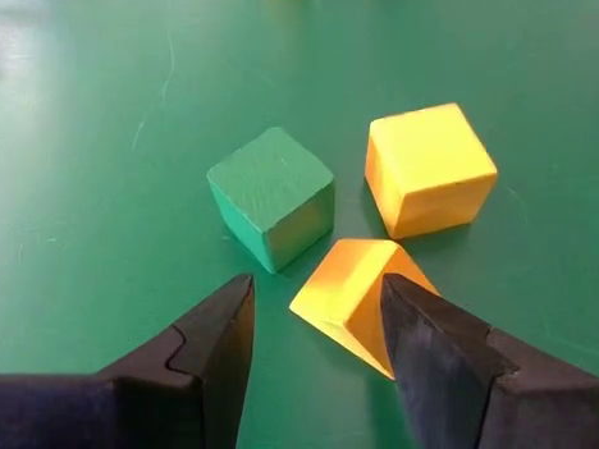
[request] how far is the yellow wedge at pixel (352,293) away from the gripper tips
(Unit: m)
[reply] Around 0.010 meters, I'd say.
